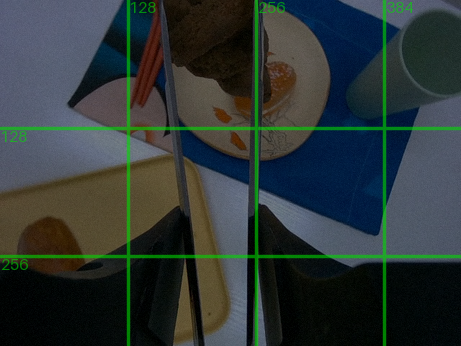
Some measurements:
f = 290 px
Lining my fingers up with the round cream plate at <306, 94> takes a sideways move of 10 centimetres to the right.
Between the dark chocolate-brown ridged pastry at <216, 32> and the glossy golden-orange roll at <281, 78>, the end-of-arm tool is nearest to the dark chocolate-brown ridged pastry.
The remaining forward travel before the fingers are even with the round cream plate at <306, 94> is 23 centimetres.
